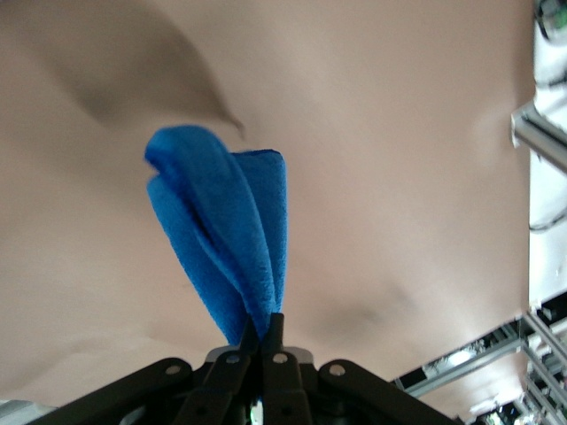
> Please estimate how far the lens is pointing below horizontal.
43 deg.
